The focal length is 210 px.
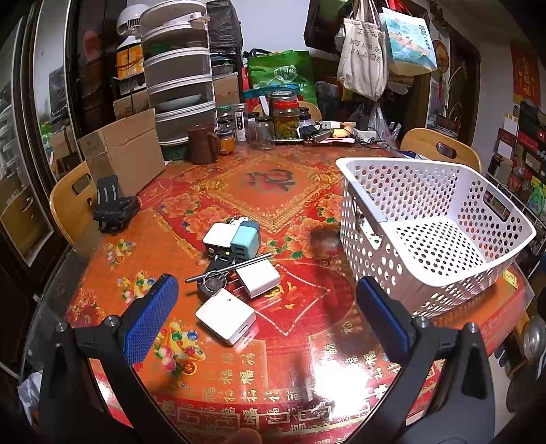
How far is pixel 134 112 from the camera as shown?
0.900 metres

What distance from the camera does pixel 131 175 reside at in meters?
0.460

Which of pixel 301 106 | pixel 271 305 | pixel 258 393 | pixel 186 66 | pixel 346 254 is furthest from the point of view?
pixel 301 106

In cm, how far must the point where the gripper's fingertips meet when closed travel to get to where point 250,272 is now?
12.2

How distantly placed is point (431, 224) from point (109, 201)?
0.653 m

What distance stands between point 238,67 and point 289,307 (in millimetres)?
1193

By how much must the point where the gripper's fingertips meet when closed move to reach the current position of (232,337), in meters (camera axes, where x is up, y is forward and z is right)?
(-0.092, 0.057, -0.035)

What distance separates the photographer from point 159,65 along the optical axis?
1.578 ft

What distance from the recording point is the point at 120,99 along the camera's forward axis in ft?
2.767

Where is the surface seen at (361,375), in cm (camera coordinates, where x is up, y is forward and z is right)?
(-16.7, 15.3, 9.8)

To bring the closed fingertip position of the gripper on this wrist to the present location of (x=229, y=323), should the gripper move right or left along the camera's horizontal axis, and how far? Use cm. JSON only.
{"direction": "left", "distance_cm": 3.9}

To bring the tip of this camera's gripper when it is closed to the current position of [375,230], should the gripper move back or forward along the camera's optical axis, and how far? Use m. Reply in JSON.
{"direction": "forward", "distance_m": 0.031}

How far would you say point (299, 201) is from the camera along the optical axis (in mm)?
419

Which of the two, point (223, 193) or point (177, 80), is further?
point (177, 80)

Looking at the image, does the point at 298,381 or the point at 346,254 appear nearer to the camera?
the point at 298,381

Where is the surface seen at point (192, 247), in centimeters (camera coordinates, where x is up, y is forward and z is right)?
(-5.3, 32.9, -12.3)

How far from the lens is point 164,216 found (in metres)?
0.404

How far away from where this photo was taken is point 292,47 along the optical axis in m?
1.153

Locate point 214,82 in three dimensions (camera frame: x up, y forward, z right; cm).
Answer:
(69.2, 91.2, -27.2)

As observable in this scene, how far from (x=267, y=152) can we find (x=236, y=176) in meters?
0.187

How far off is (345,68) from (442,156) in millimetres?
593

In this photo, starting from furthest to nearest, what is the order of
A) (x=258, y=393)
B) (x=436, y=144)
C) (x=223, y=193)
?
(x=436, y=144) → (x=223, y=193) → (x=258, y=393)

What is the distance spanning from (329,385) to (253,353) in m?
0.089

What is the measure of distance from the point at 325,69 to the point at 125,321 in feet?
5.144

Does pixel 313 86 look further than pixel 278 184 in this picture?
Yes

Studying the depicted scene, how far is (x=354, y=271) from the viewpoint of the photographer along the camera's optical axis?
9.72 inches

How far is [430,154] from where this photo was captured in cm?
67.0
